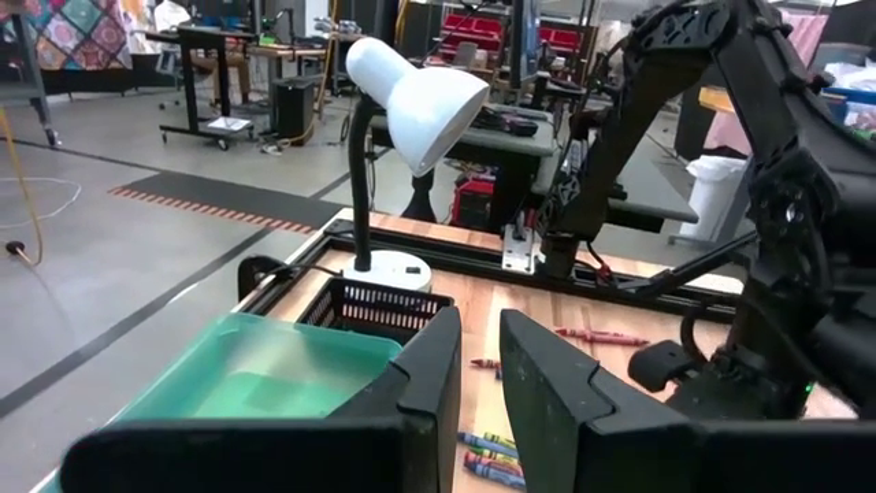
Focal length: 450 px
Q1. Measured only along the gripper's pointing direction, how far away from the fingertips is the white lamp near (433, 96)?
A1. Roughly 15.3 in

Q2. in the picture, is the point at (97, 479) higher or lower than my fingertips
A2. Lower

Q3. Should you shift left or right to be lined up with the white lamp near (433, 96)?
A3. Left

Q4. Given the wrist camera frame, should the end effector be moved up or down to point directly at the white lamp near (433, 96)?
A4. Up

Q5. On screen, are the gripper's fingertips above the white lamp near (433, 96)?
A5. No

